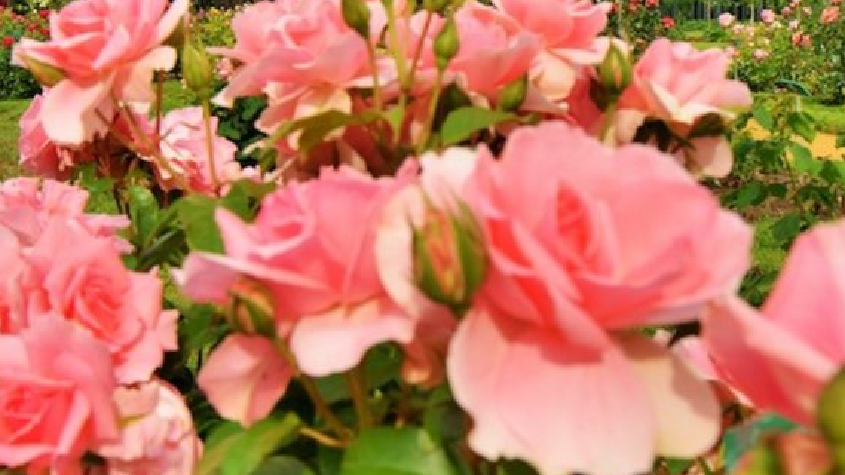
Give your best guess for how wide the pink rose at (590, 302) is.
94 millimeters
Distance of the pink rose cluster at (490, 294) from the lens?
342 millimeters
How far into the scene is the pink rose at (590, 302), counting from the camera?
336 millimeters
